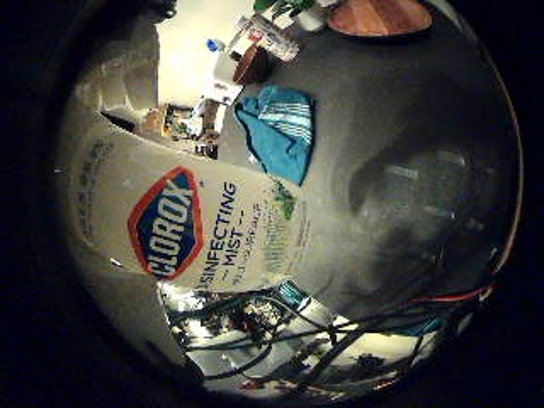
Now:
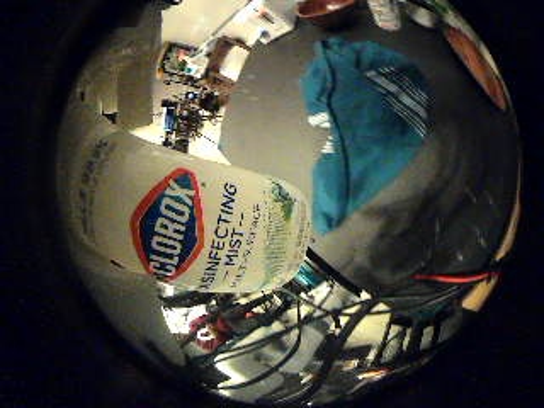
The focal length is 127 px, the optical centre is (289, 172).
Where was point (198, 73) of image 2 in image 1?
[197, 132]
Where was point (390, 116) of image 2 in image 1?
[279, 140]
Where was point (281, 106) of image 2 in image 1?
[240, 153]
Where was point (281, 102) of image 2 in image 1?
[239, 151]
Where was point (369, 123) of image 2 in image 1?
[270, 151]
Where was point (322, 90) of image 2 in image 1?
[245, 139]
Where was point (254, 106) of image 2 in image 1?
[228, 156]
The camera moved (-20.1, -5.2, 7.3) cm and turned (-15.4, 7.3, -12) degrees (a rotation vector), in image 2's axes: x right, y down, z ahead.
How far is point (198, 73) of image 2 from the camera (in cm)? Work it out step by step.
Match in image 1: (197, 132)
Lens distortion: too large to triangulate
Depth ≈ 81.5 cm
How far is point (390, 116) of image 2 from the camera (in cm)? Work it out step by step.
Match in image 1: (279, 140)
Lens distortion: too large to triangulate
Depth ≈ 16.7 cm
